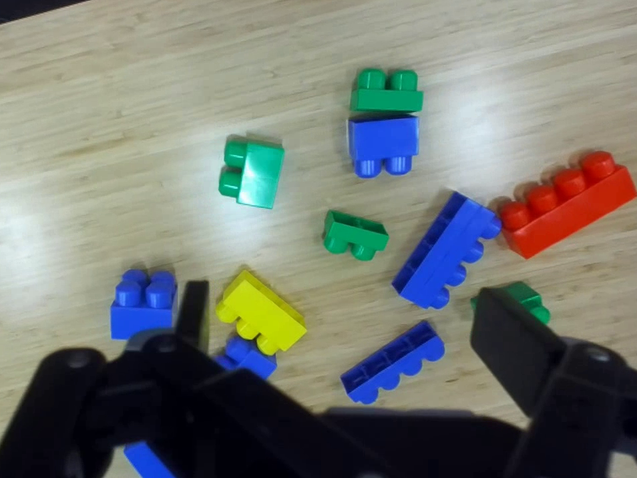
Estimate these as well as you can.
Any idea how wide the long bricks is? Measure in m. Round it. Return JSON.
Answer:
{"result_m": 0.05}
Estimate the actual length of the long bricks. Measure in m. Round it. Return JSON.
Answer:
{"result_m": 0.13}
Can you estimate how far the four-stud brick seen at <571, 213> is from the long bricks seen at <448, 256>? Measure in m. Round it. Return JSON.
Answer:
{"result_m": 0.13}
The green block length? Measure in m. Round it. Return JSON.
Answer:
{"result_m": 0.07}
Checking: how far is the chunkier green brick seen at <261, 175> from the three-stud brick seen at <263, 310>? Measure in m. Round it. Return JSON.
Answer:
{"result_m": 0.15}
